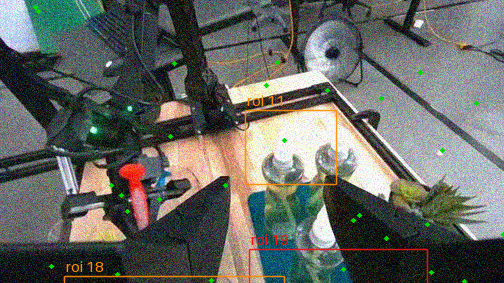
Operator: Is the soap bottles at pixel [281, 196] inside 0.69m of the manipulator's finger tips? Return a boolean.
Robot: true
